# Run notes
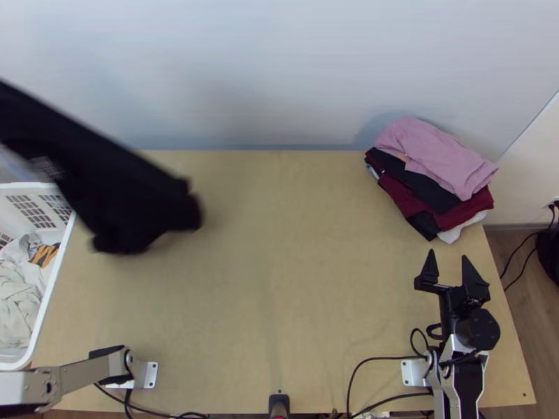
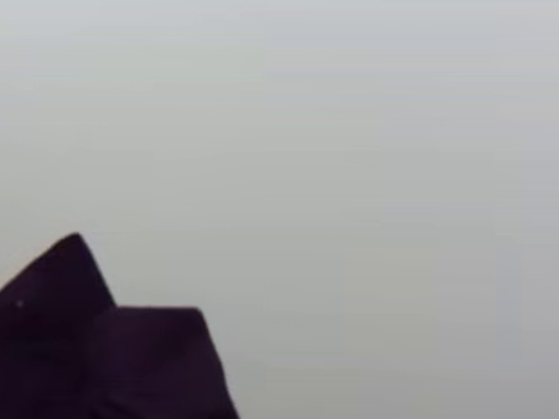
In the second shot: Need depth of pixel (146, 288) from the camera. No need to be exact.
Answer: Roughly 51 centimeters.
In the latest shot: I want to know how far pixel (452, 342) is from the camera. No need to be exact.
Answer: It's 52 centimeters away.
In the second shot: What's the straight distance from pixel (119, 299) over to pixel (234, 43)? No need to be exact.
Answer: The distance is about 24 centimeters.
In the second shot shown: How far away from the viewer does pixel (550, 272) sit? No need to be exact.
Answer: Depth: 52 centimeters.
